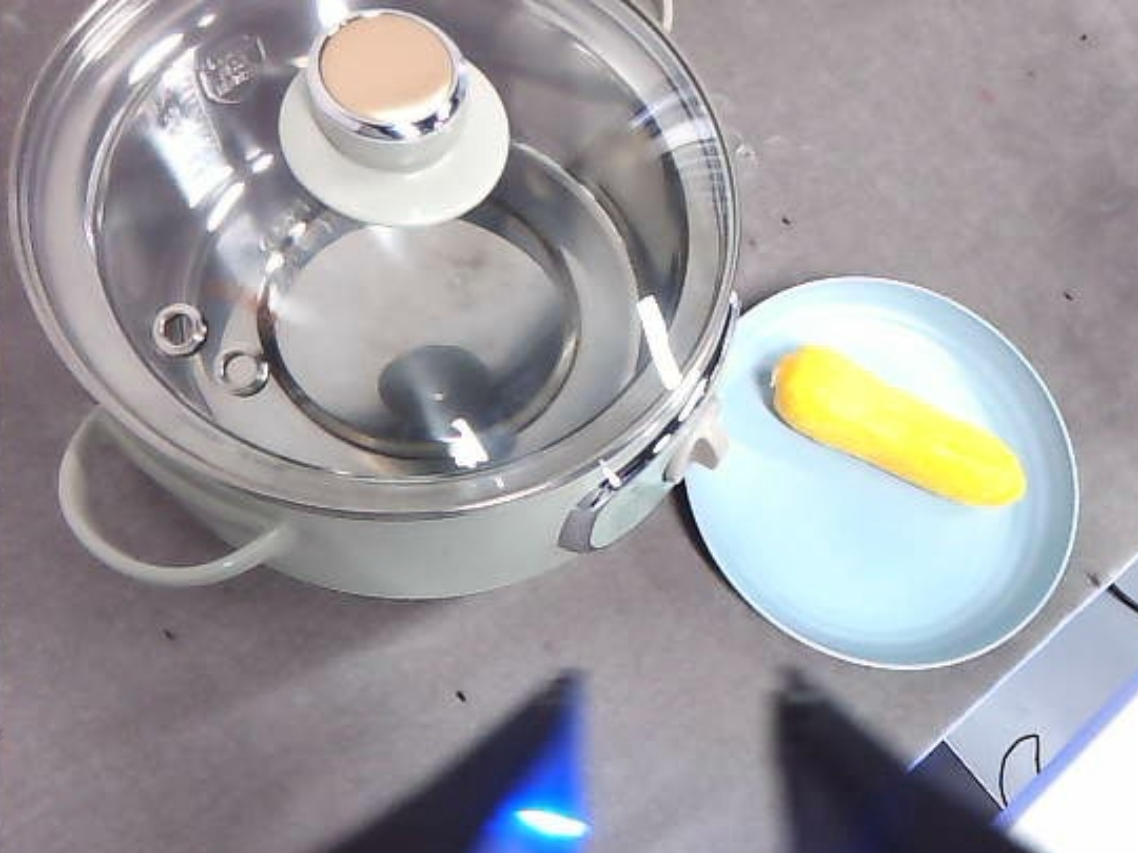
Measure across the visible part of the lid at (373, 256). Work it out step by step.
Actual size ≈ 23.5 cm
Edge pixels: (20, 256), (734, 256)
Apparent size = 734 - 20 = 714 px
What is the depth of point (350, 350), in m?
0.394
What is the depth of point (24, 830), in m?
0.383
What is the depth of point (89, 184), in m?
0.321
